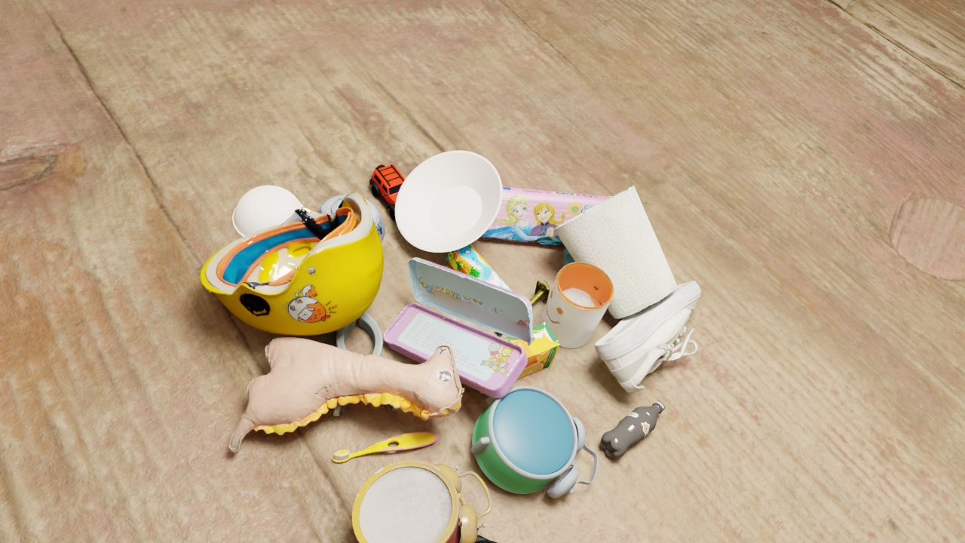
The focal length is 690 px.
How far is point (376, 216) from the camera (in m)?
1.05
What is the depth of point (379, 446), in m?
0.86
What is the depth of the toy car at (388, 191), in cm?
111.9
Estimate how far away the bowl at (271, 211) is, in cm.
106.2
